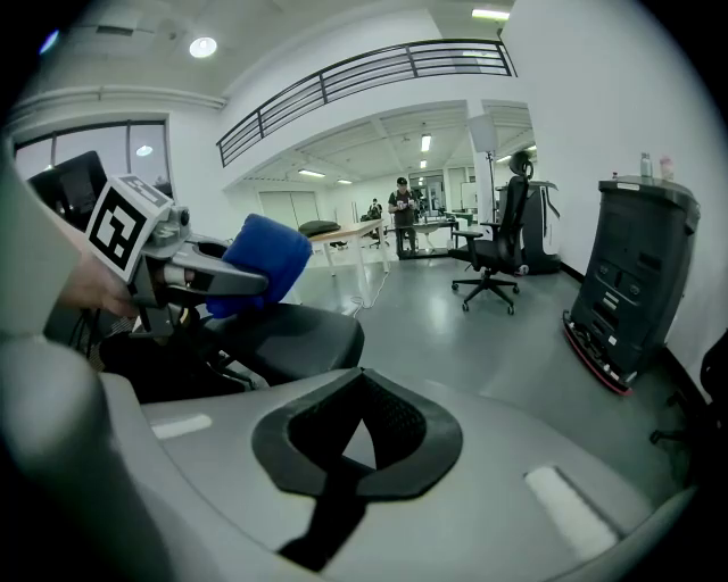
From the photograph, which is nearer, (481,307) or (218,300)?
(218,300)

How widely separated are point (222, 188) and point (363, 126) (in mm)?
3676

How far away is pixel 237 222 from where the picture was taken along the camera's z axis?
3814 millimetres

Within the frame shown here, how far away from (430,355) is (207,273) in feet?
3.843

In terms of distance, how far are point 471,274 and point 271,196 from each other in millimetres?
5904

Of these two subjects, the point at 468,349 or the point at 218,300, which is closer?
the point at 218,300

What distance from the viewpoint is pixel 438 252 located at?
2.690 meters

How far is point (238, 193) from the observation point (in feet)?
12.262

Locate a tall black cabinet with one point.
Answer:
(631, 273)

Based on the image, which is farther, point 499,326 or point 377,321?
point 377,321

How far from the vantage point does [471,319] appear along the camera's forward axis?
48.06 inches

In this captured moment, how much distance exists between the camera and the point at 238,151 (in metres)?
2.862

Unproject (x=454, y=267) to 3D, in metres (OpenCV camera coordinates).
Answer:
(1.225, -0.234, 2.167)

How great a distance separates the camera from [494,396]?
26.40 inches

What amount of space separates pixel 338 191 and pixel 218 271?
22.151 ft

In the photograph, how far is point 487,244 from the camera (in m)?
1.299

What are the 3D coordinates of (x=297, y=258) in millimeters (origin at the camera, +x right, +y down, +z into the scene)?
(-74, -30, 185)

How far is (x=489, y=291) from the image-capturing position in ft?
4.899
